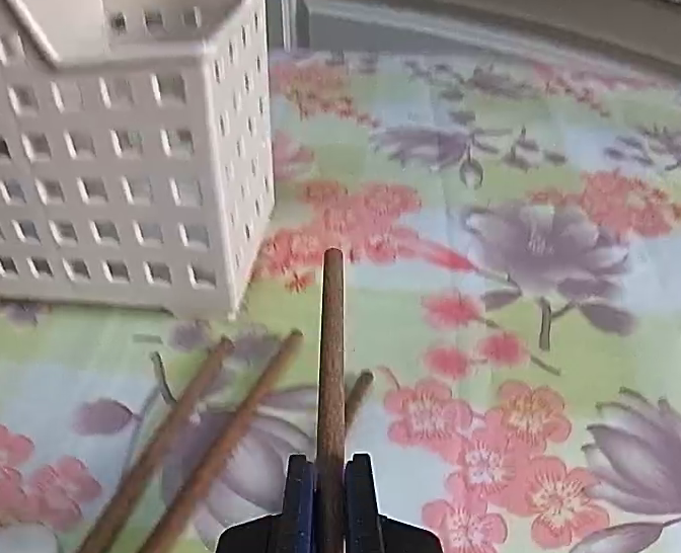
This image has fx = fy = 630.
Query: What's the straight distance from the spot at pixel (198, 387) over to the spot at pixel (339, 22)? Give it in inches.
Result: 24.5 inches
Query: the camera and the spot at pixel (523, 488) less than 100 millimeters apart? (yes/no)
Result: no
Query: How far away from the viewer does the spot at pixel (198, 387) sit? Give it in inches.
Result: 8.2 inches
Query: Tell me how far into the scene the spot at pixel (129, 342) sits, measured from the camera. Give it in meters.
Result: 0.227 meters
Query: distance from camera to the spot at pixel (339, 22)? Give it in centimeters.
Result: 72.2 centimeters
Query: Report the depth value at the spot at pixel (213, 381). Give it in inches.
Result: 8.4 inches
